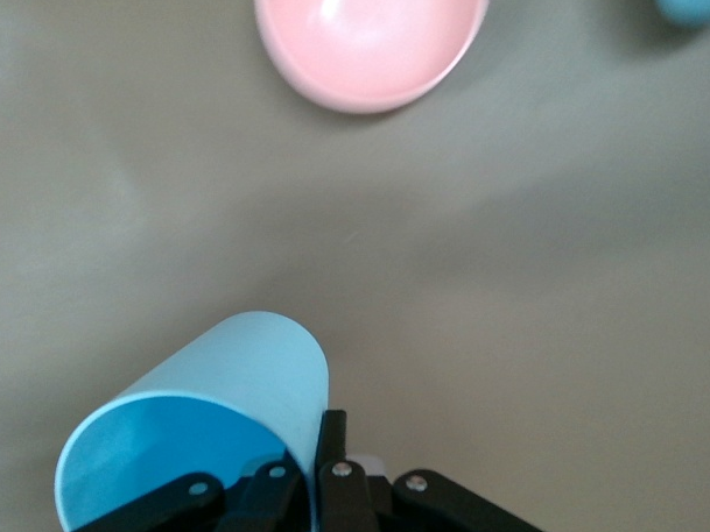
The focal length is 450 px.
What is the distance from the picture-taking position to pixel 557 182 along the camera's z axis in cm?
33.5

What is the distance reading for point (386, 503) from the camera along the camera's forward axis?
0.110 metres

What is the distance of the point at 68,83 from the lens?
34.9 cm

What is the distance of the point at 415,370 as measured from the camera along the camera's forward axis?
1.244 feet

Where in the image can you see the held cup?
(209, 410)

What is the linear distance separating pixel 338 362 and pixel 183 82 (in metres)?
0.255

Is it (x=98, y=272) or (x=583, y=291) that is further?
(x=98, y=272)

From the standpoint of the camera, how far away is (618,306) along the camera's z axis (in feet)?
1.152

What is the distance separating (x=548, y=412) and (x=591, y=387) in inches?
1.59

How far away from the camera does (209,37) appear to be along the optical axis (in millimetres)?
333

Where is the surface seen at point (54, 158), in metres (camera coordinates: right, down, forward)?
(-0.246, -0.088, 0.364)

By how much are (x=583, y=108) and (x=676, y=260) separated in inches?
5.32

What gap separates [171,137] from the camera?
0.352m

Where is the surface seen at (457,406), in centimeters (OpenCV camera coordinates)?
(8.7, 12.0, 38.3)

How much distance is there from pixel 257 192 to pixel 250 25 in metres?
0.122

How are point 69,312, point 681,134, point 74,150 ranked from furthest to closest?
point 69,312
point 74,150
point 681,134

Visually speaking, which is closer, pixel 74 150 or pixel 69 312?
pixel 74 150

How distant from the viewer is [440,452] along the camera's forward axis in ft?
1.292
